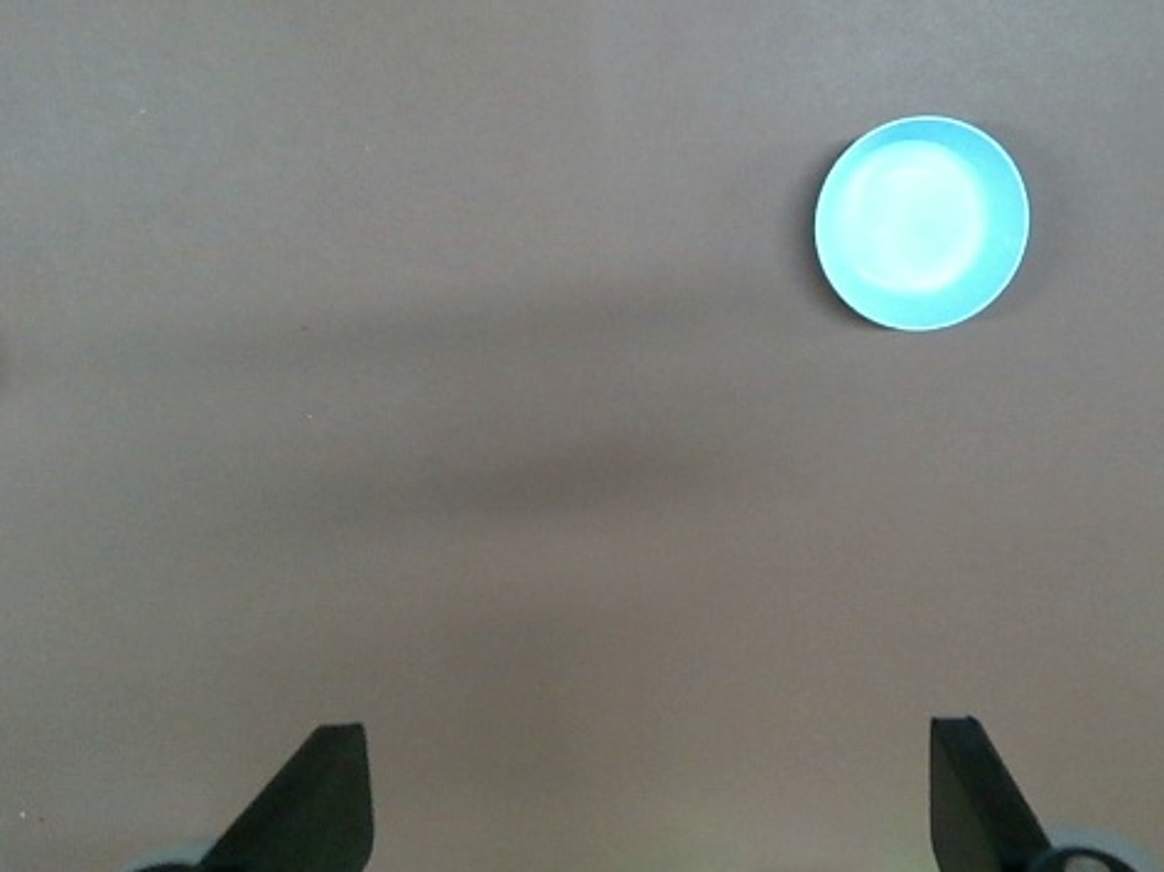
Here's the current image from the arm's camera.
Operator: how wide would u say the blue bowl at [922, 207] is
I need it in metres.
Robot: About 0.122 m across.
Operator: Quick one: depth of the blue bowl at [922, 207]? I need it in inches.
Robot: It's roughly 22.3 in from the lens.
